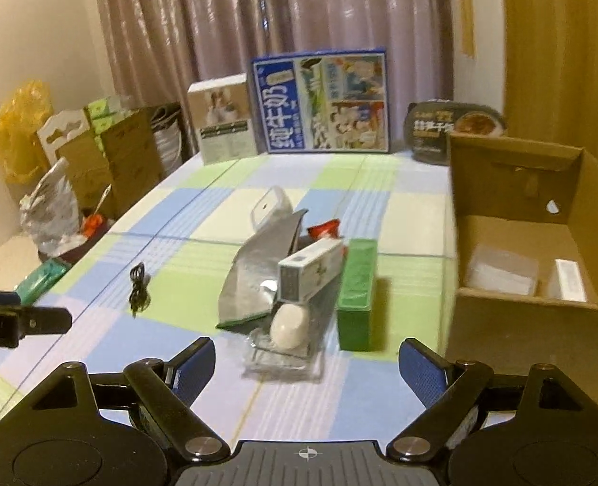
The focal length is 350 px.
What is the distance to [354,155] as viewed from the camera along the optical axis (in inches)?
29.35

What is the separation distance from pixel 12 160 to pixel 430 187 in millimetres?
1710

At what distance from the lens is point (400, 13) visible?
1255mm

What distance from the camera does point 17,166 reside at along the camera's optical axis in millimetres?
1244

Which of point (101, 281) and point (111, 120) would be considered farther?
point (111, 120)

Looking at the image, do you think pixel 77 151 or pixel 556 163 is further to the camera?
pixel 77 151

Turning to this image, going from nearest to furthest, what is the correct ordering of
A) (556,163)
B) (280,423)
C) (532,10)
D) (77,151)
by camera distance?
(280,423), (556,163), (532,10), (77,151)

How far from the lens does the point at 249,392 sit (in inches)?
11.88

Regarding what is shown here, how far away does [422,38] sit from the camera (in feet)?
4.207

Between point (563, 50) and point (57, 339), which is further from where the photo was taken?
point (563, 50)

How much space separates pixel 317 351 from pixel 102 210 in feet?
3.998

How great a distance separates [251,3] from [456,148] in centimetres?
141.5

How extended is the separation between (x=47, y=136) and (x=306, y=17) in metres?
1.276

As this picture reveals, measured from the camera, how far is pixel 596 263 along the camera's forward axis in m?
0.329

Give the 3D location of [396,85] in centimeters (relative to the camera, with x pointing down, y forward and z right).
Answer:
(-71.6, 145.6, 43.4)

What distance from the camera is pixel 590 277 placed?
34.6 cm

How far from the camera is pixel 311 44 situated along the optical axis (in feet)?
4.769

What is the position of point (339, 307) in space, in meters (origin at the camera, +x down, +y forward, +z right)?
(0.056, 0.306, 0.036)

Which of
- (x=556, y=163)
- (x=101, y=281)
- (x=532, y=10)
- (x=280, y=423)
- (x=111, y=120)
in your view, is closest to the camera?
(x=280, y=423)

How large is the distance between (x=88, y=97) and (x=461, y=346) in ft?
7.337

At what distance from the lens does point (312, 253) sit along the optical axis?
36.6 centimetres

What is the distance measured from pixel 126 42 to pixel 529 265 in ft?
7.122

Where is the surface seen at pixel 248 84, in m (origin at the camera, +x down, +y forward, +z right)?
(-0.345, 0.718, -0.111)
